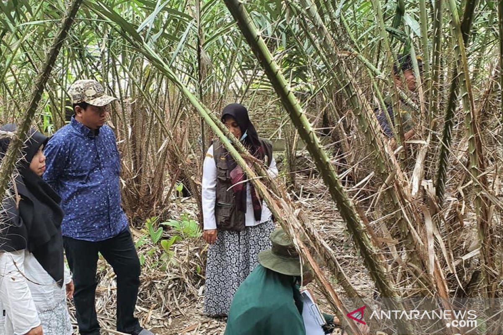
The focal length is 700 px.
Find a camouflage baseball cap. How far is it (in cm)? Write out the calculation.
Location: (89, 93)
Edge pixels: (70, 88), (116, 99)
Size in the image = √((116 − 70)² + (99 − 88)²) = 47 px
Actual size ≈ 32.0 cm
Depth = focal length × actual size / size in the image = 700 × 32.0 / 47 = 476.6 cm
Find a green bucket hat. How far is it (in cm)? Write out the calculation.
Location: (281, 256)
Edge pixels: (270, 234), (295, 275)
Size in the image = √((295 − 270)² + (275 − 234)²) = 48 px
Actual size ≈ 25.9 cm
Depth = focal length × actual size / size in the image = 700 × 25.9 / 48 = 377.7 cm
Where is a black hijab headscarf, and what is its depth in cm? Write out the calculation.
Location: (253, 150)
Edge pixels: (238, 103), (255, 220)
Size in the image = √((255 − 238)² + (220 − 103)²) = 118 px
Actual size ≈ 83.9 cm
Depth = focal length × actual size / size in the image = 700 × 83.9 / 118 = 497.7 cm
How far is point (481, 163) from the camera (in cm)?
309.6
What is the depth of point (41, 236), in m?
3.96
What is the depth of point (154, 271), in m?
5.92
